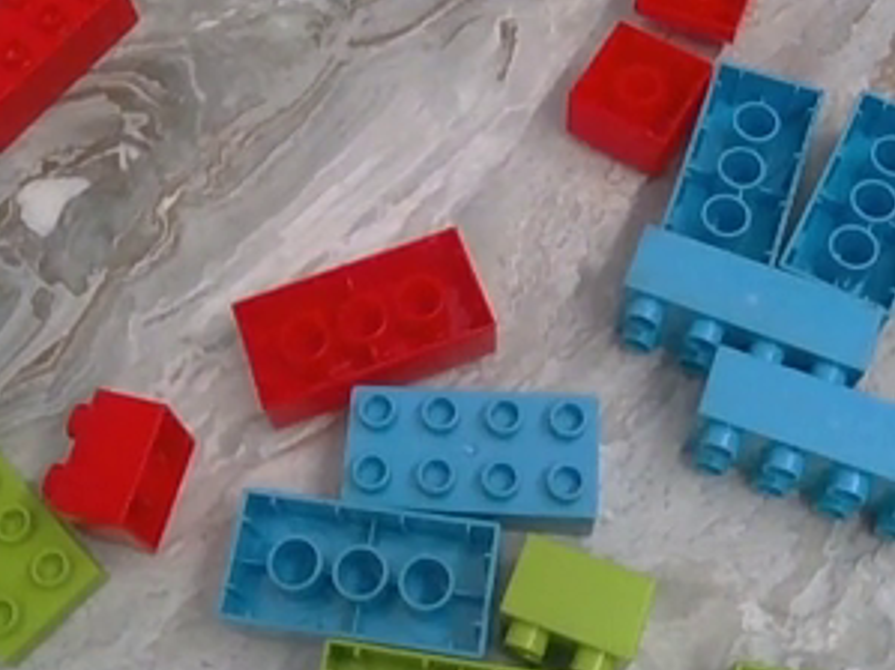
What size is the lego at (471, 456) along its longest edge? 6 cm
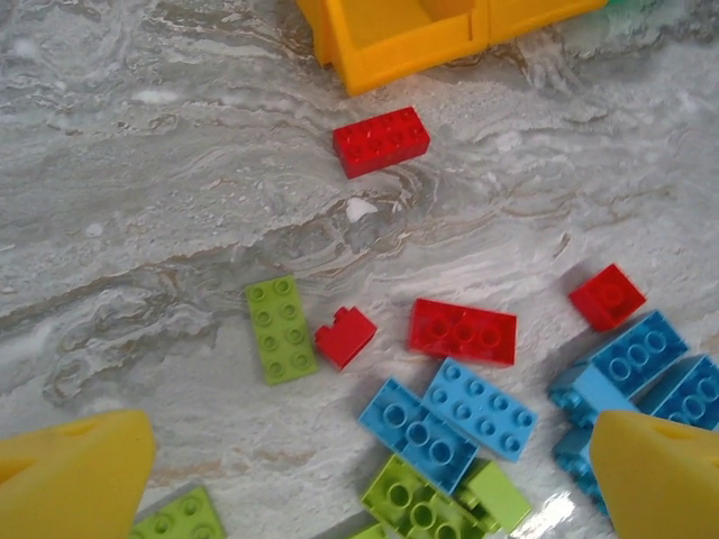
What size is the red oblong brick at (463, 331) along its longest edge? 7 cm
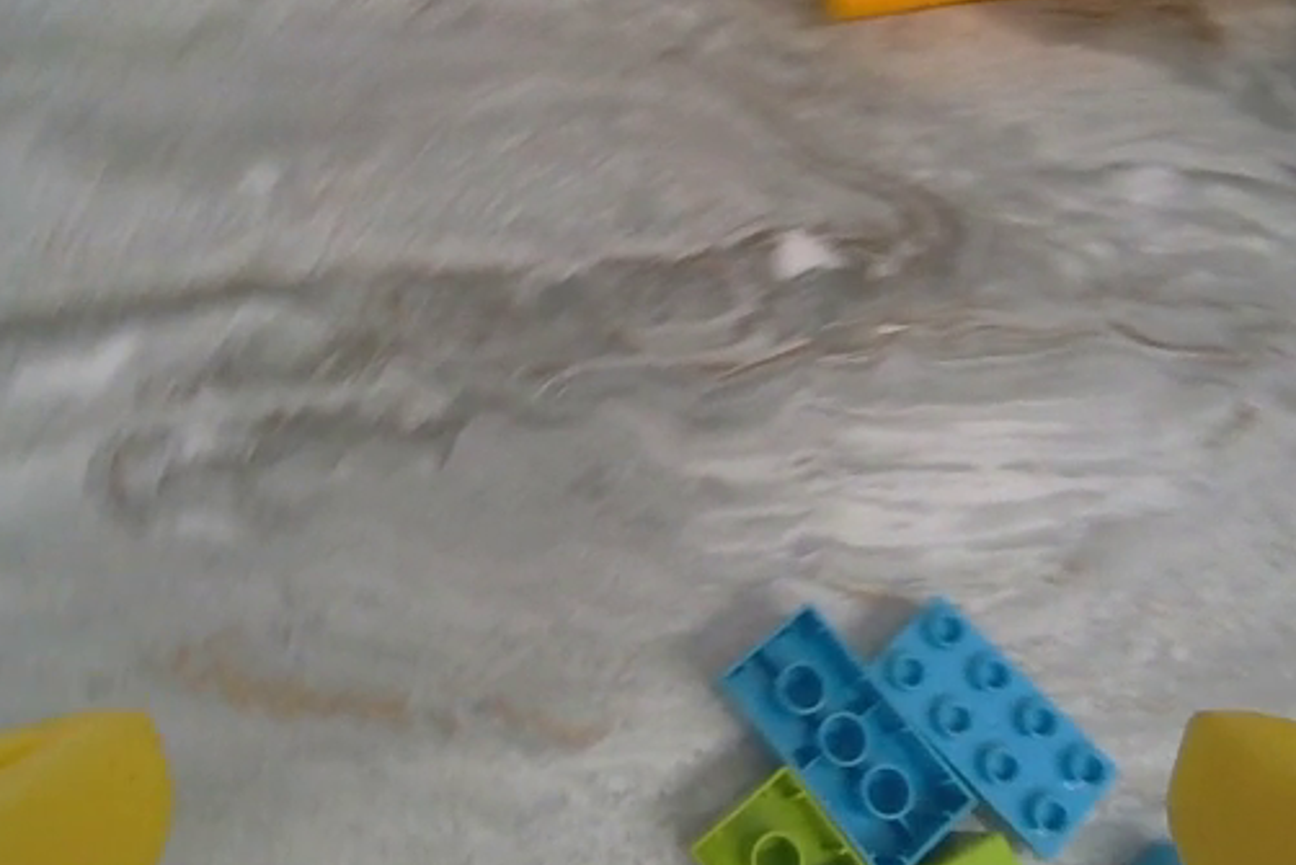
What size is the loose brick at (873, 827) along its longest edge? 6 cm
